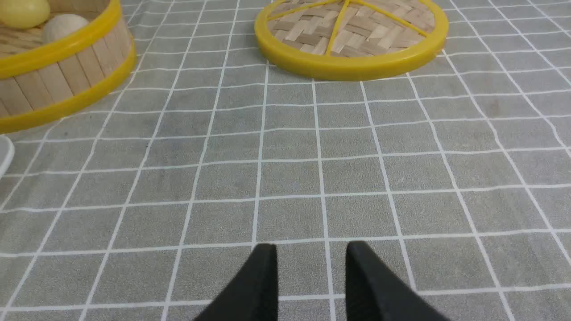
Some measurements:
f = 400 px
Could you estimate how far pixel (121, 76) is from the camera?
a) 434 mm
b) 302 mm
a)
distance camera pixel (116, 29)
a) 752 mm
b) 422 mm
b)
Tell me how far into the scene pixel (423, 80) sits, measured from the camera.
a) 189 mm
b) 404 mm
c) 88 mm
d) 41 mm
b)
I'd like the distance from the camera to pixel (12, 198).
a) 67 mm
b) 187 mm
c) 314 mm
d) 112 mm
c)
